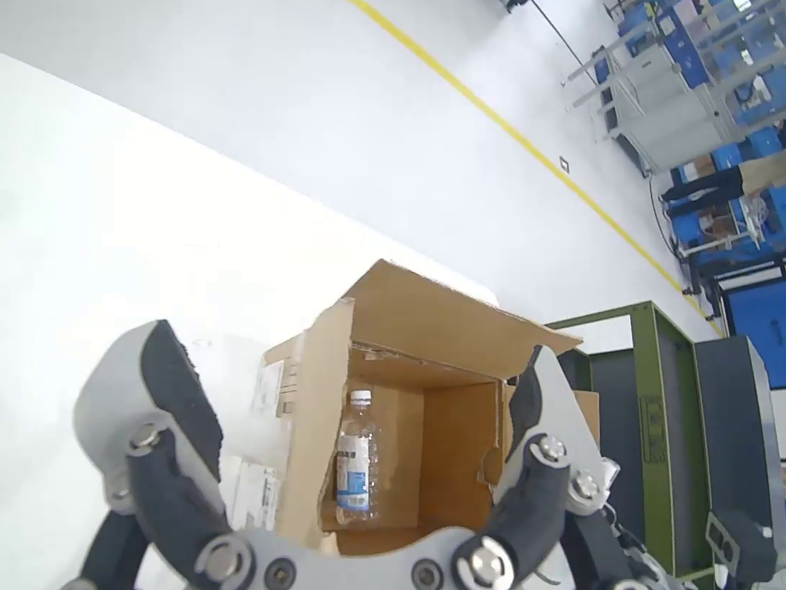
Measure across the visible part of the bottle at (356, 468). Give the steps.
Actual size: about 17.4 cm
Edges: (355, 522), (358, 391)
Size in pixels = sqrt((358 - 355)^2 + (522 - 391)^2) = 131 px
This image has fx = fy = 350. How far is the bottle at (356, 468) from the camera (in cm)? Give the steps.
Depth = focal length * actual size / size in pixels = 350 * 17.4 / 131 = 46.5 cm
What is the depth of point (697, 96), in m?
2.620
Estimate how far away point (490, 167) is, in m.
2.010
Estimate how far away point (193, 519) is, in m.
0.067
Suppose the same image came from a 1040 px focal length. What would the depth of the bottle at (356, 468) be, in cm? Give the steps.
Depth = focal length * actual size / size in pixels = 1040 * 17.4 / 131 = 138.1 cm
